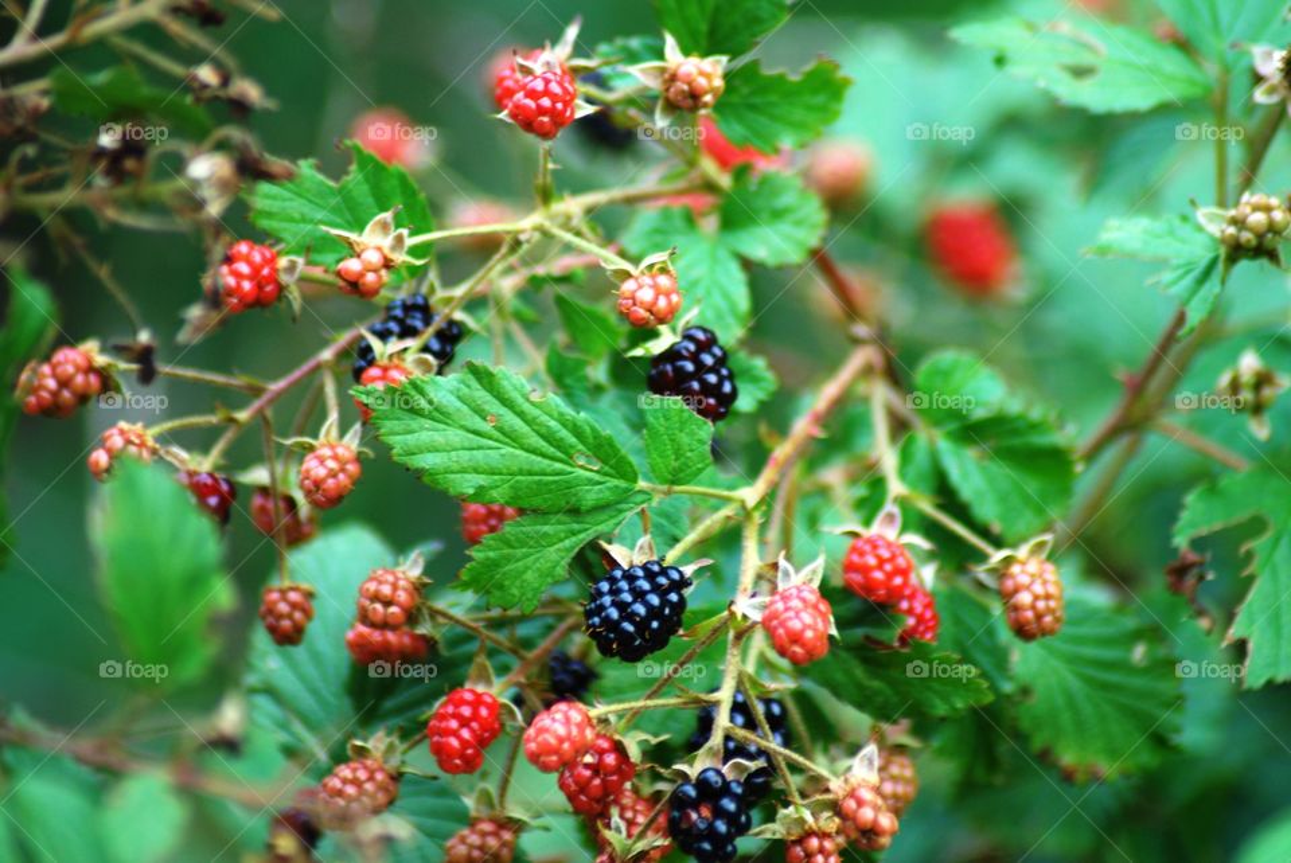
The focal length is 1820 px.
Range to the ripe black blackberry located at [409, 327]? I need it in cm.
Approximately 32.8cm.

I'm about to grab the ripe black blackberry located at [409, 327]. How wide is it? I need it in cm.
My estimate is 1.4cm.

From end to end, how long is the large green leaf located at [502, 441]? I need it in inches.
Roughly 1.9in at its longest.

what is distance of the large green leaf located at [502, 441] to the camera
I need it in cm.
That's 31.8cm.

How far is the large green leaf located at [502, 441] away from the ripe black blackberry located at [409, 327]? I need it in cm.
Around 2.9cm.

